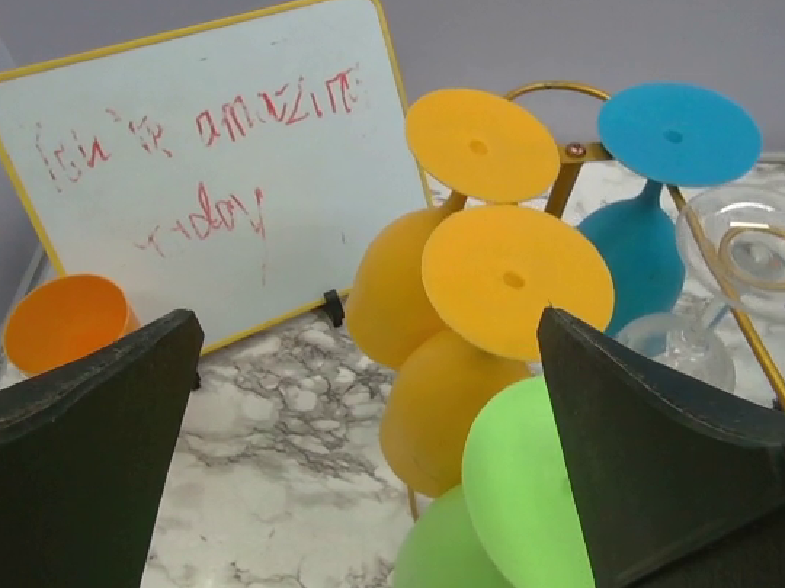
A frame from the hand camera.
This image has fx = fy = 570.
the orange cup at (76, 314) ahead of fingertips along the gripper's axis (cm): 16
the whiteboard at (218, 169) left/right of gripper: left
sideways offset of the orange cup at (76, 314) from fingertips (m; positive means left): 0.24
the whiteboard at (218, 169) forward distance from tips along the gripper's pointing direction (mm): 302
